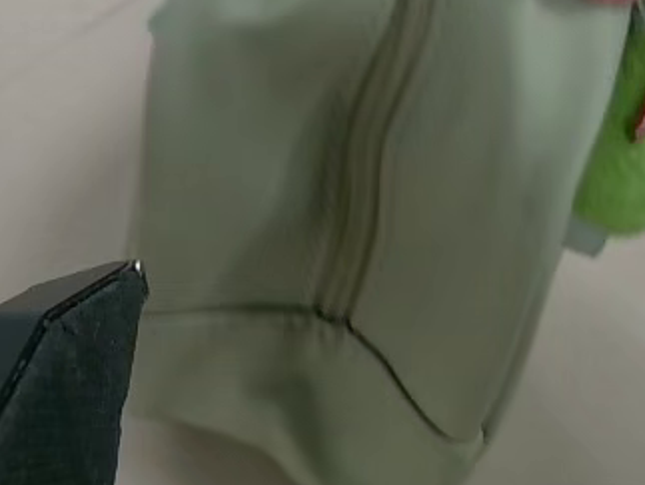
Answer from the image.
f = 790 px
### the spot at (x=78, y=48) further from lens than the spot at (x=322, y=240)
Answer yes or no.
yes

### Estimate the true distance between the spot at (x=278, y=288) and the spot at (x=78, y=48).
Best guess: 7.8 inches.

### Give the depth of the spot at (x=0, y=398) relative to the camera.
I'd say 2.6 inches.

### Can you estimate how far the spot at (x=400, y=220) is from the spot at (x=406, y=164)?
roughly 0.5 inches

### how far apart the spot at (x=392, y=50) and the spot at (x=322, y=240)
roughly 1.7 inches

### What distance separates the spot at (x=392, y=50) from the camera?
About 5.2 inches.

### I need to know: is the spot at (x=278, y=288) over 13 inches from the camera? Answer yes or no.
no

